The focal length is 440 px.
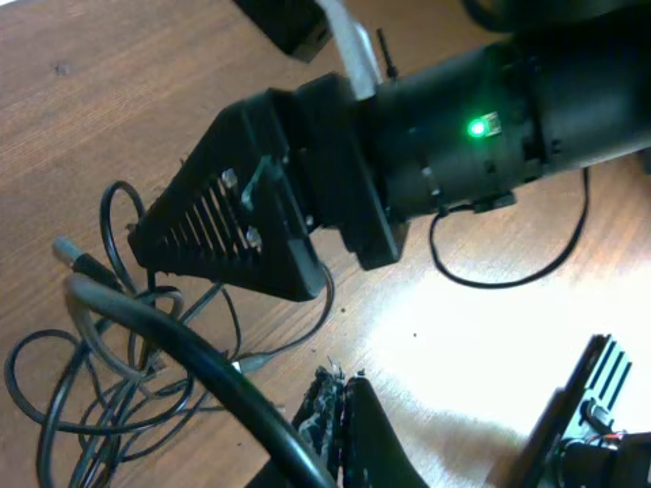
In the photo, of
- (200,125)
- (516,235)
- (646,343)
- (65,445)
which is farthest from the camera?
(646,343)

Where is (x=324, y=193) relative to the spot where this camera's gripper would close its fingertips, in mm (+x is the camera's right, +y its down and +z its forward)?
(-5, -50, 47)

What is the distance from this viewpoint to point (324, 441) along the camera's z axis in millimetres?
67

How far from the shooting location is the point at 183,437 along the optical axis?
15.56 inches

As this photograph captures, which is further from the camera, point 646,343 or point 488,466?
point 646,343

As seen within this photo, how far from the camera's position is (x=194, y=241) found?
0.161 m

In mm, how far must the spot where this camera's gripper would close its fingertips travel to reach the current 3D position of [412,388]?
422

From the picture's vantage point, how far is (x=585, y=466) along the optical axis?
18.55 inches

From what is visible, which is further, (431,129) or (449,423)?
(449,423)

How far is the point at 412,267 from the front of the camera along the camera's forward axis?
525 millimetres

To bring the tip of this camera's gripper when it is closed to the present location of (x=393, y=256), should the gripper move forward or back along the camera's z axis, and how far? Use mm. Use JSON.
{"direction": "forward", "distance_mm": 49}

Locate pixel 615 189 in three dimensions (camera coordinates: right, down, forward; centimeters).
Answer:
(48.9, -9.3, 71.1)

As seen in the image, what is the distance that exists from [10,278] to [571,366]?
0.646 meters

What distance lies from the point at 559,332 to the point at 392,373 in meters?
0.270

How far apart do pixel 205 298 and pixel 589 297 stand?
541 millimetres

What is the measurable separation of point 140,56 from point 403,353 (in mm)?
426

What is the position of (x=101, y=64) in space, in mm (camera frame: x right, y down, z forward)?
(-224, -180, 451)

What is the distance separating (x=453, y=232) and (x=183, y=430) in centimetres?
38.0

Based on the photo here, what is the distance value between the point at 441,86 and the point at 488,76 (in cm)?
1.5

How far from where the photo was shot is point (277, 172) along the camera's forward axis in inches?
5.35

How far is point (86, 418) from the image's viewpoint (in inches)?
14.68

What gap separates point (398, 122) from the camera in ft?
0.483

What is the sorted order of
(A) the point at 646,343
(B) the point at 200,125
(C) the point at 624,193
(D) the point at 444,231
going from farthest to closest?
(C) the point at 624,193 → (A) the point at 646,343 → (D) the point at 444,231 → (B) the point at 200,125

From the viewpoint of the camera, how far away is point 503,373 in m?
0.536

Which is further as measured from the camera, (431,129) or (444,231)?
(444,231)

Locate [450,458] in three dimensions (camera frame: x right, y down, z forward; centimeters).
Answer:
(14.1, 24.0, 48.2)

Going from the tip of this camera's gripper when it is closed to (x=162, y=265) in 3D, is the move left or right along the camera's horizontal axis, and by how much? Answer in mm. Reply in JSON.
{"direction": "left", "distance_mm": 68}
